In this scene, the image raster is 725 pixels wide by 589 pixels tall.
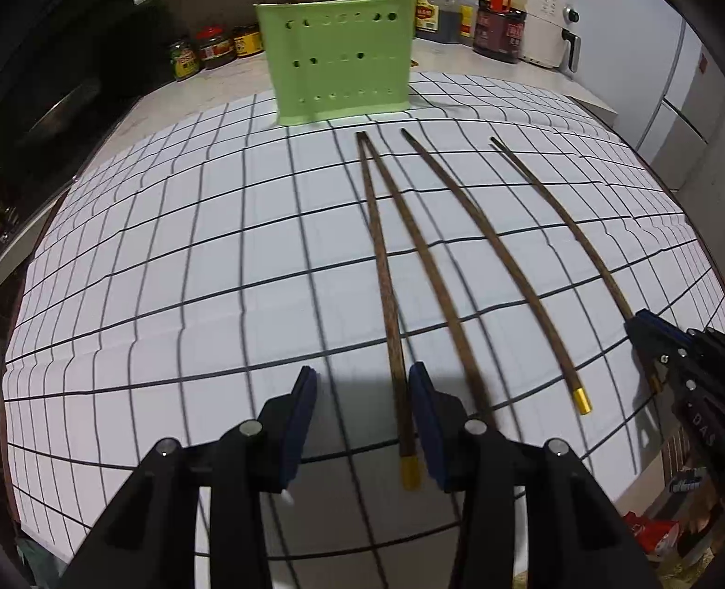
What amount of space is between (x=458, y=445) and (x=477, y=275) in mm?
103

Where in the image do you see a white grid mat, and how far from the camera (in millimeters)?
[174, 271], 159 millimeters

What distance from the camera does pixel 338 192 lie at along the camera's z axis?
0.614 feet

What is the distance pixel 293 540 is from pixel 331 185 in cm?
21.2

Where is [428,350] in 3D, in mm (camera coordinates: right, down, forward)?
(32, 26, 132)

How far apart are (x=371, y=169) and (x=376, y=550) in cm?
23.1

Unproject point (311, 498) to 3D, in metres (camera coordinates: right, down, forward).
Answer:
(-0.022, 0.088, 0.101)

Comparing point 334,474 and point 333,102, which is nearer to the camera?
point 334,474

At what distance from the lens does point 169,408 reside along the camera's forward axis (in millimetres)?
117

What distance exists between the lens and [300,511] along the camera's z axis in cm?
9.7

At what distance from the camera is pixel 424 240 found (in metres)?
0.163

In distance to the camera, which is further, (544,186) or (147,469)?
(544,186)

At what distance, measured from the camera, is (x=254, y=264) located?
0.522ft

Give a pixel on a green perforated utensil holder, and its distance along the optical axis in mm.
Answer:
(342, 60), 194 mm

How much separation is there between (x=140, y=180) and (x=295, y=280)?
236mm

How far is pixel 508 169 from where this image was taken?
0.204 metres

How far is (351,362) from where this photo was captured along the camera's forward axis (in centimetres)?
13.1

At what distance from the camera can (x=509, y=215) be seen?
0.576 ft
